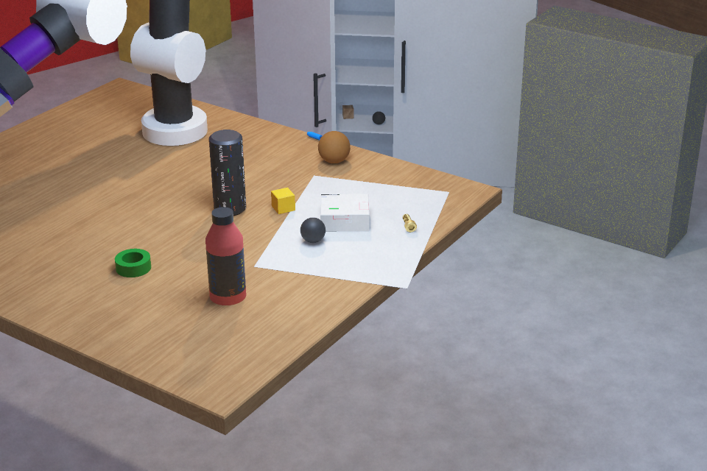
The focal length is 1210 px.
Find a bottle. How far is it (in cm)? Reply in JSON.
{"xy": [225, 259], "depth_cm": 169.5}
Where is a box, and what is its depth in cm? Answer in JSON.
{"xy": [345, 212], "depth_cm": 190.5}
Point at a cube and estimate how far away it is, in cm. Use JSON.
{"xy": [283, 200], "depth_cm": 195.4}
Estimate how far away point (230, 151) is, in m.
1.90
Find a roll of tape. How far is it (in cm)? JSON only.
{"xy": [132, 263], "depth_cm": 179.9}
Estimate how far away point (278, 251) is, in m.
1.86
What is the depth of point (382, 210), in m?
1.98
